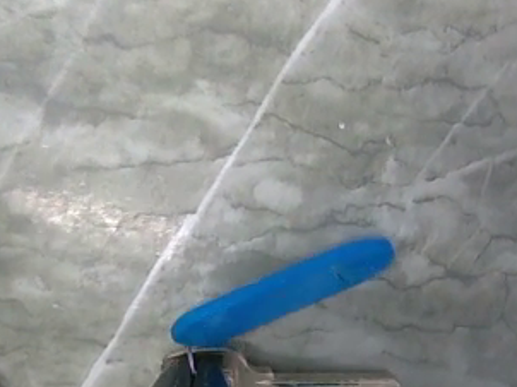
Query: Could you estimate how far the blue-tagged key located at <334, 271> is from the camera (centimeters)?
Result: roughly 14.4 centimeters
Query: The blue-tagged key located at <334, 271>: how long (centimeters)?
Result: roughly 5.3 centimeters
